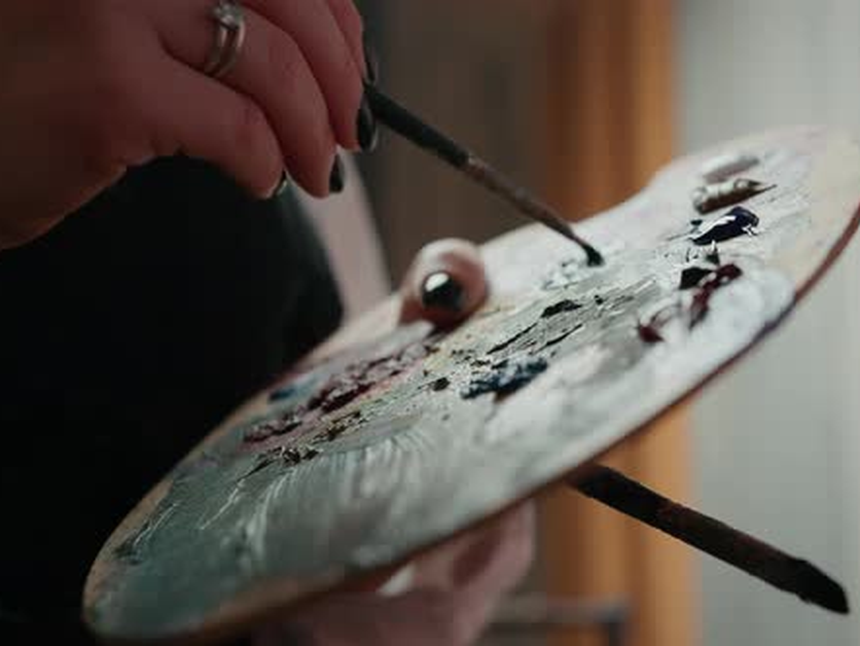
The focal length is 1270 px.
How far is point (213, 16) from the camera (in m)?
0.42
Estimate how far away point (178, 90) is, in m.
0.42
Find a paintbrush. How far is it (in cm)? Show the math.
Position in the image: (713, 538)
Edge pixels: (582, 475), (847, 602)
Size in pixels = sqrt((847 - 582)^2 + (602 - 475)^2) = 294 px
Actual size ≈ 10.5 cm
Distance = focal length * actual size / size in pixels = 1270 * 10.5 / 294 = 45.4 cm
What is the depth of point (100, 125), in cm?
40.5
